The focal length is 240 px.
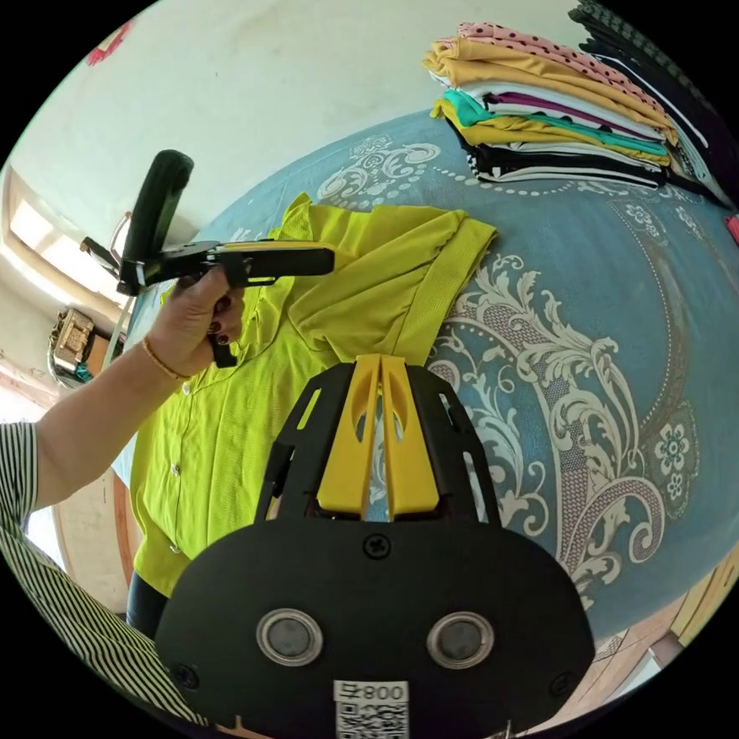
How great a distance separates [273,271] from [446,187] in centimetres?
28.2

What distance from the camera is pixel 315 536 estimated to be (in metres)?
0.047

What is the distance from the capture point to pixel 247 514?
23.4cm

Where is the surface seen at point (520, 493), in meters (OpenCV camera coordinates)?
(0.112, 0.093, 0.142)

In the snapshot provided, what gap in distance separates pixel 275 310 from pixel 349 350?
15.7cm

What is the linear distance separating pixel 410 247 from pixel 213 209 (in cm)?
107.4

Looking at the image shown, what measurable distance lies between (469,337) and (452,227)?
12.6 cm

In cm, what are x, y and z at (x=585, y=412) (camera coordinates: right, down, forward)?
(17.0, 3.5, 13.8)

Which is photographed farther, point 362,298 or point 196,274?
point 362,298

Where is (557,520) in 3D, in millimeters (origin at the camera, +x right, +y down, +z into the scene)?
(138, 113, 120)

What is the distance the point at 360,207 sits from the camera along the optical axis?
0.340 m

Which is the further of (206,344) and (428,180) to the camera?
(428,180)

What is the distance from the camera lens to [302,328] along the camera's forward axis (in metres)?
0.265

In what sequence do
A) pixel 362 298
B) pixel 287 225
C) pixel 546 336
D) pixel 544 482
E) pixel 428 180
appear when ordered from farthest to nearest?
pixel 287 225 > pixel 428 180 > pixel 362 298 > pixel 546 336 > pixel 544 482

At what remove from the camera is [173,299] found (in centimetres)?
15.8

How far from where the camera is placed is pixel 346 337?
231 mm

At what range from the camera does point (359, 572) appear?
40 mm

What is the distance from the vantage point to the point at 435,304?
8.30 inches

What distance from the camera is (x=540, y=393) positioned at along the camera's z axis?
159 mm

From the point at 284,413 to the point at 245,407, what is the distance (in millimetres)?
82

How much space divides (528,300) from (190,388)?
0.538 metres

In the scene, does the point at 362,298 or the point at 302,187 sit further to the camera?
the point at 302,187

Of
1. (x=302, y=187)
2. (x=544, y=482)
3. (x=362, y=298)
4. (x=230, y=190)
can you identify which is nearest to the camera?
(x=544, y=482)
